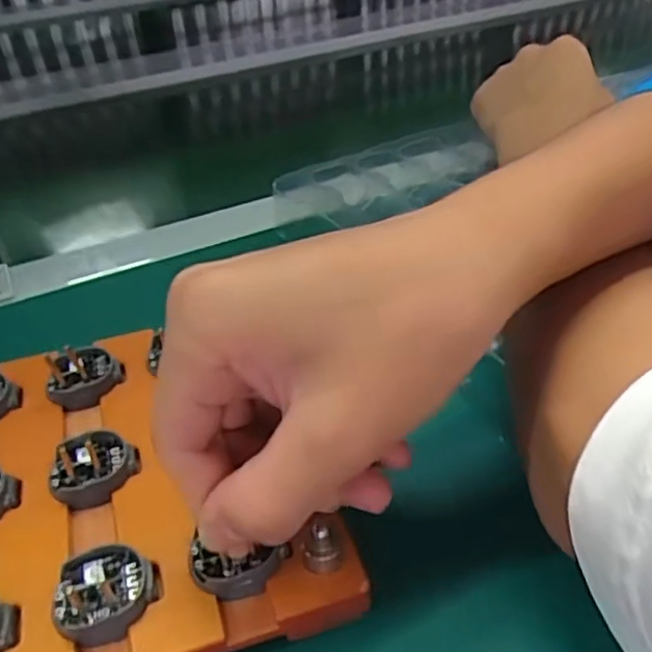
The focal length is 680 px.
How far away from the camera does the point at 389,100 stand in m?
1.320

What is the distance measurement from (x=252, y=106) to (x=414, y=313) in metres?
1.019

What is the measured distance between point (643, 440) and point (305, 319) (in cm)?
8.0

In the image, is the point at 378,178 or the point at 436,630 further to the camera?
the point at 378,178

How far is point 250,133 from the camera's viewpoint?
3.960 feet

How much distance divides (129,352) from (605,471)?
0.653 ft

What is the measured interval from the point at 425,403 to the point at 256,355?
0.138 feet

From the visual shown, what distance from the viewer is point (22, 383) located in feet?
0.901

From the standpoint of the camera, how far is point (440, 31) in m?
0.762

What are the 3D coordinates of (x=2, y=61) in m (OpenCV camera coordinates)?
(-0.451, -0.369, 0.950)

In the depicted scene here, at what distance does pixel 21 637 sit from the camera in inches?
7.57

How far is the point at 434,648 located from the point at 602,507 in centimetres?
7.7

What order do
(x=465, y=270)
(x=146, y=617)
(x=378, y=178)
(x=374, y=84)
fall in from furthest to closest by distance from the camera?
(x=374, y=84), (x=378, y=178), (x=146, y=617), (x=465, y=270)

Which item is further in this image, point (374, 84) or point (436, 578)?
point (374, 84)

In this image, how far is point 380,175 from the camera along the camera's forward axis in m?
0.418

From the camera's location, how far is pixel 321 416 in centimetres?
16.0

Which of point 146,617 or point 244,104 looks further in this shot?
point 244,104

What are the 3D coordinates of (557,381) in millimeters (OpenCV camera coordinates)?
(62, 15, 182)

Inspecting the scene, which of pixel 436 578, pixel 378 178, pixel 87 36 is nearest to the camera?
pixel 436 578

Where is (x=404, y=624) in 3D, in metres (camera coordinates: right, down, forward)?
(0.024, 0.090, 0.204)

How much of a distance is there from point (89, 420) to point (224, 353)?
0.126 metres

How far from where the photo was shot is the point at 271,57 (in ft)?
2.290

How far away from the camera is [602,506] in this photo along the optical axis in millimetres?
154
